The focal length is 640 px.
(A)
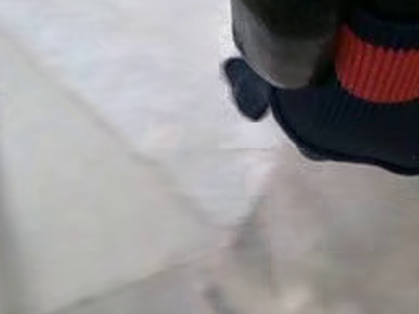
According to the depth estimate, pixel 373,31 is 7.1 cm from the camera.
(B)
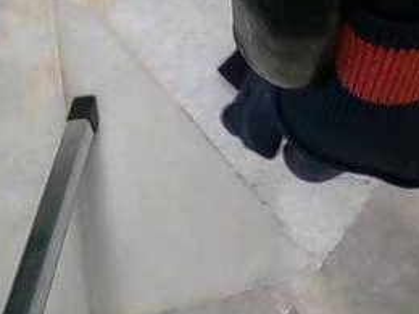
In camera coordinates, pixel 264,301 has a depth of 65.4 cm.
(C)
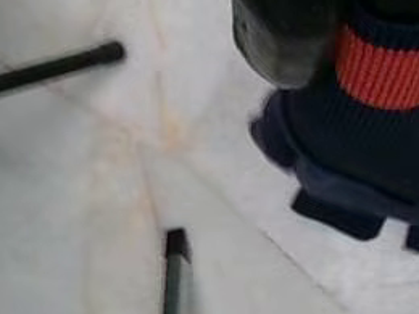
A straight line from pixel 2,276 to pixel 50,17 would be 29.3 cm long.
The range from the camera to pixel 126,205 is 71.9 cm.
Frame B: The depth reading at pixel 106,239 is 67.3 cm.
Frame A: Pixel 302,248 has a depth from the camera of 63.2 cm.
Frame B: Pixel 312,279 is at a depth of 64.3 cm.
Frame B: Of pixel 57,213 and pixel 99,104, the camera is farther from pixel 99,104.
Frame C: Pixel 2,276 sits 77.0 cm from the camera.
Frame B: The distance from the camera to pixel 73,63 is 65.7 cm.
